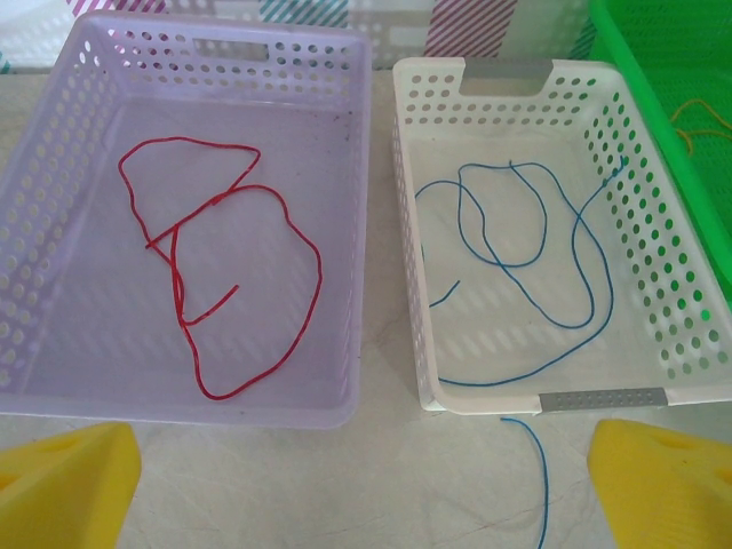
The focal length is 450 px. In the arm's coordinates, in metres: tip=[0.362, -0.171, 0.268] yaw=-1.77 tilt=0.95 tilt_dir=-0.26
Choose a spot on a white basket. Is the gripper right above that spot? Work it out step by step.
White basket: pixel (492, 74)
Where the gripper would land: (329, 496)
Gap right in the picture ≈ 0.133 m
Gap up in the picture ≈ 0.332 m
Picture right, in the arm's axes = (cos(yaw), sin(yaw)) = (cos(-1.77), sin(-1.77)) = (-0.198, -0.980)
Picture up, in the arm's axes = (-sin(yaw), cos(yaw)) = (0.980, -0.198)
Move = gap right · picture right + gap up · picture up = 0.133 · (-0.198, -0.980) + 0.332 · (0.980, -0.198) = (0.299, -0.196) m
New position = tip + move = (0.362, -0.171) + (0.299, -0.196) = (0.661, -0.367) m
Length of the move = √(0.299² + (-0.196)²) = 0.358 m
Lined up (within 0.02 m)? 0.358 ≥ 0.02, so no
